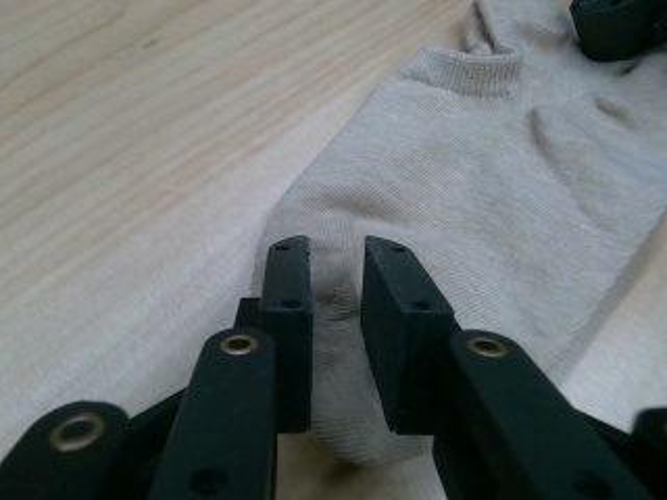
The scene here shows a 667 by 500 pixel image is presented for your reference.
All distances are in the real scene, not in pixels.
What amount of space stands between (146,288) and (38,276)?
0.029 m

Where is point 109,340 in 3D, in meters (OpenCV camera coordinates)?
(-0.055, 0.022, 0.106)

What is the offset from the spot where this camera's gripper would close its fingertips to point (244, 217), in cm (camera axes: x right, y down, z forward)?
(-2.5, -1.6, 1.2)

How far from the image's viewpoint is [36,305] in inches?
4.21

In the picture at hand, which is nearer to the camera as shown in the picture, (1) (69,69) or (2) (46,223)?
(2) (46,223)

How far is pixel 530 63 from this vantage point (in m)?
0.159

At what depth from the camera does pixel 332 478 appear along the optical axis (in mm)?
89

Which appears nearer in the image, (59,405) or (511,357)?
(511,357)

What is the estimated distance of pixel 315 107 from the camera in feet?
0.481

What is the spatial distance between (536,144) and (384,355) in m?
0.097

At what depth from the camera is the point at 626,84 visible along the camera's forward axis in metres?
0.163

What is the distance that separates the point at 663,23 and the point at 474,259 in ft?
0.375

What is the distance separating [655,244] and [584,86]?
2.38 inches

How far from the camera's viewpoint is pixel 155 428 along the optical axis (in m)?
0.059

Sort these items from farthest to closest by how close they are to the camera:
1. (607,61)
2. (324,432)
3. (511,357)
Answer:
(607,61)
(324,432)
(511,357)

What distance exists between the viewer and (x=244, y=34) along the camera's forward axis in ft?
0.521

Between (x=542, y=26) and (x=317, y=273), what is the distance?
0.432 feet

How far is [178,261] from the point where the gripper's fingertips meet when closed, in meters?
0.041

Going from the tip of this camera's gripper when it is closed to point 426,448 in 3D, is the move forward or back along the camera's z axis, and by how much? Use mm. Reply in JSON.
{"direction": "back", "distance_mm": 21}

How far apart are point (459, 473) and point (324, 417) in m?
0.031

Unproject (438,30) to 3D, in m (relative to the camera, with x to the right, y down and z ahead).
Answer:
(0.038, -0.081, 0.169)

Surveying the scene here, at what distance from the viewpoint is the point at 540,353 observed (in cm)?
10.6

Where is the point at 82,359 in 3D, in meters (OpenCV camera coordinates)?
(-0.060, 0.026, 0.103)

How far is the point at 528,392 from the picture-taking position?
5.8 centimetres

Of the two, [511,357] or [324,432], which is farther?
[324,432]

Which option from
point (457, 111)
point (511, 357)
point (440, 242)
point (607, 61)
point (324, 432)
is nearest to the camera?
point (511, 357)

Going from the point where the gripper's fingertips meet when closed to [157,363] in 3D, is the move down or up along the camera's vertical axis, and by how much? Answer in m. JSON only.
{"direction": "down", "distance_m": 0.021}
